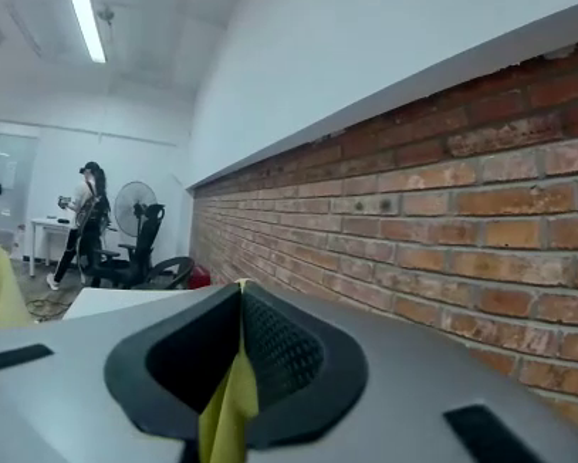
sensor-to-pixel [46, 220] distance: 1.82 m
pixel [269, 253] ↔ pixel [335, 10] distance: 1.02 m
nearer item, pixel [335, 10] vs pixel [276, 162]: pixel [335, 10]
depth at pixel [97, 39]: 1.12 m
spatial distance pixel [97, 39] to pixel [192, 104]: 1.93 m
